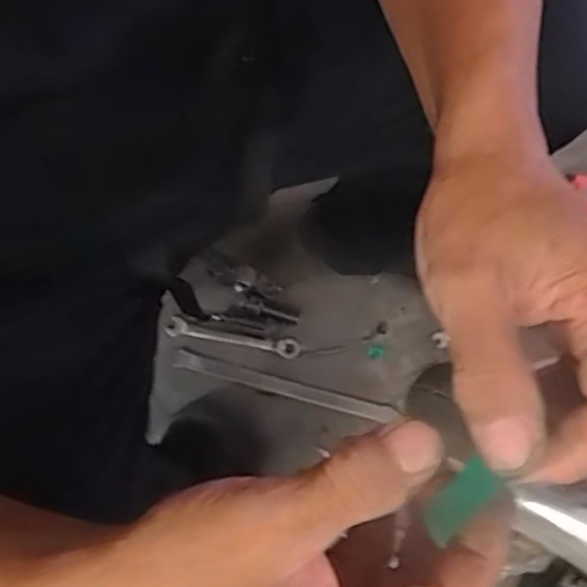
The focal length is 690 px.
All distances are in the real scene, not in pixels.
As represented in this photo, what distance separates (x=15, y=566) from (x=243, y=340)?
25.25 inches

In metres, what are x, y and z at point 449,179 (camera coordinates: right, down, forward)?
(0.059, -0.043, 0.259)

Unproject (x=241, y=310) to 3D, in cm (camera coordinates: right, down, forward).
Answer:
(-6.7, 2.2, 88.3)

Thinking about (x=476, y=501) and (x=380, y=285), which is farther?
(x=380, y=285)

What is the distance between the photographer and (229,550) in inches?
8.59

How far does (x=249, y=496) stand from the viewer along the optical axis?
0.731ft

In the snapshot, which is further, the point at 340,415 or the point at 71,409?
the point at 340,415

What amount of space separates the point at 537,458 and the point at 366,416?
2.098ft

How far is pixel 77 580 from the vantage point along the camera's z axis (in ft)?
0.761

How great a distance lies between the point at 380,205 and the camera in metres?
0.762

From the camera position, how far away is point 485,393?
228mm

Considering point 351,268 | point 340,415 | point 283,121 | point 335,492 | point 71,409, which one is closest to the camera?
point 335,492

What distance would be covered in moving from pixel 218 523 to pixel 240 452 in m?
0.621

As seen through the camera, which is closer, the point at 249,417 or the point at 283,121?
the point at 283,121

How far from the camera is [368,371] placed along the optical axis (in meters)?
0.874

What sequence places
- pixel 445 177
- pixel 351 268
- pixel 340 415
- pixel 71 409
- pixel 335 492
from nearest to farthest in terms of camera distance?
pixel 335 492, pixel 445 177, pixel 71 409, pixel 351 268, pixel 340 415

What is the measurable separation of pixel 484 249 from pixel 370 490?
0.090 m

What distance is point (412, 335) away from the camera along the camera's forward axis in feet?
2.919

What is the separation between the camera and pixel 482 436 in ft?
0.759

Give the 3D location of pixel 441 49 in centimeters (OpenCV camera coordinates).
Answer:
(6.6, -10.9, 30.9)

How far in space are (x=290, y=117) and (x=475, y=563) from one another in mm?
382

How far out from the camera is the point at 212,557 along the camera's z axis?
0.219 meters

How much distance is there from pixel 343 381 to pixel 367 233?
202 mm
